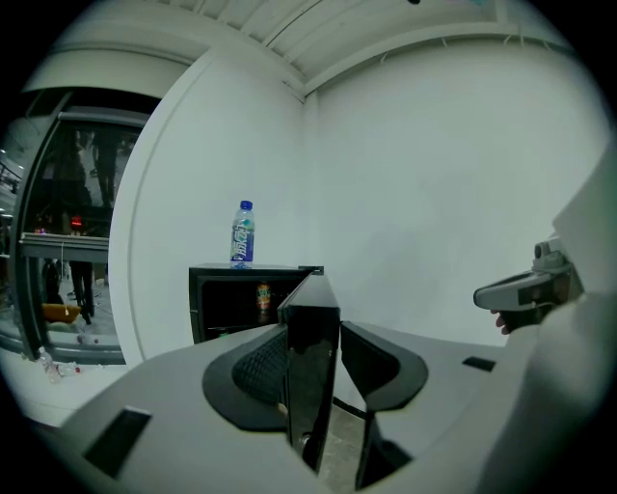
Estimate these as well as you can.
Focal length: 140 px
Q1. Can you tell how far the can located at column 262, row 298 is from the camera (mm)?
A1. 548 millimetres

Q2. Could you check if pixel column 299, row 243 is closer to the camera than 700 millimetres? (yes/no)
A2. no

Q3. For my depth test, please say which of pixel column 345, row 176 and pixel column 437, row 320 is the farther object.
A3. pixel column 345, row 176

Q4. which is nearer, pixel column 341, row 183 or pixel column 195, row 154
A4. pixel column 195, row 154

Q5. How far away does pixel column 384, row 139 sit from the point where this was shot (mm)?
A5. 685 millimetres

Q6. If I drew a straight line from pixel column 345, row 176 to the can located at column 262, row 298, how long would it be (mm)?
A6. 833 millimetres

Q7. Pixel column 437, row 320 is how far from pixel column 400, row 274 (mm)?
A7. 276 millimetres

